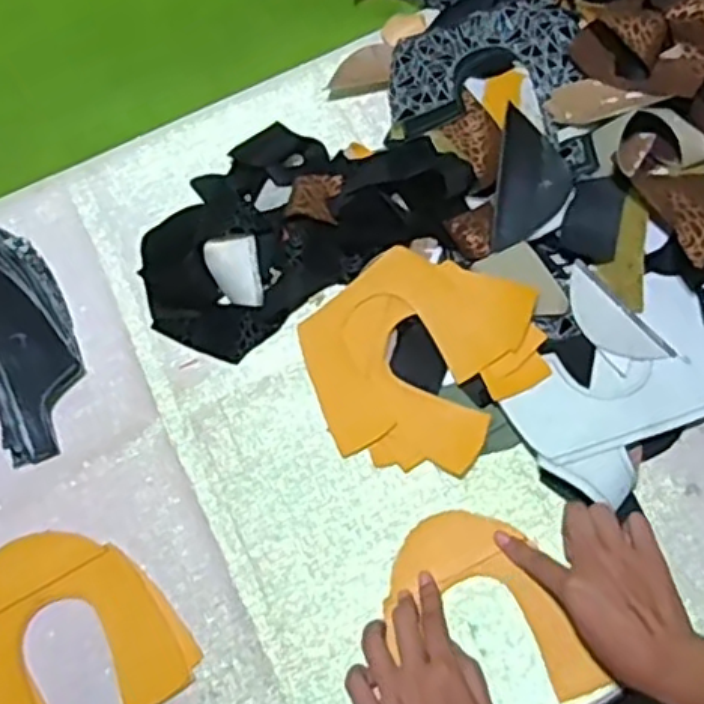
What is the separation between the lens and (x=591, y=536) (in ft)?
1.951

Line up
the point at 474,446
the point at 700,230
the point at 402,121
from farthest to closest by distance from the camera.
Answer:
the point at 402,121 → the point at 474,446 → the point at 700,230

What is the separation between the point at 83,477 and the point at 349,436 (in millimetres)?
216

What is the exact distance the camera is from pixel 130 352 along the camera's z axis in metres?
0.731

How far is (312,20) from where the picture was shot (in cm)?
76.1

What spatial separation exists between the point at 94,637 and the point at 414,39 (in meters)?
0.577

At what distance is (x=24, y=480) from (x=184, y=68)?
381mm

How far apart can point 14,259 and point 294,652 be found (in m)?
0.390

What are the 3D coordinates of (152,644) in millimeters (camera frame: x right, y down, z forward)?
(-145, 212, 655)

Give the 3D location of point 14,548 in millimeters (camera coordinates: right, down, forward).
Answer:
(-262, 150, 692)

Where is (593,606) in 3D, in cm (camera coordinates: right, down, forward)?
(15.9, 16.5, 56.6)

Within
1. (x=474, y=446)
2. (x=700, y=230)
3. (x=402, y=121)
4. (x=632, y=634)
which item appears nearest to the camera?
(x=632, y=634)

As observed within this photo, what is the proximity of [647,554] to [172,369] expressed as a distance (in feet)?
1.308

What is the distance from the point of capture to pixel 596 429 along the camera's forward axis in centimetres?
63.6

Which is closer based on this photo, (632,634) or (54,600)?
(632,634)

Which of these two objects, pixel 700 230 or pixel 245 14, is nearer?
pixel 700 230

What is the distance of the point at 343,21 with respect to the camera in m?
0.776

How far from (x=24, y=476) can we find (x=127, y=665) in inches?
6.79

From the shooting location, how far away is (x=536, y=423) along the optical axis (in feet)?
2.117

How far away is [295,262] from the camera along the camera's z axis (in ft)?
2.359

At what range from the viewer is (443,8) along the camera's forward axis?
2.611 feet

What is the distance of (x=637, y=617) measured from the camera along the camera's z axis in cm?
55.8
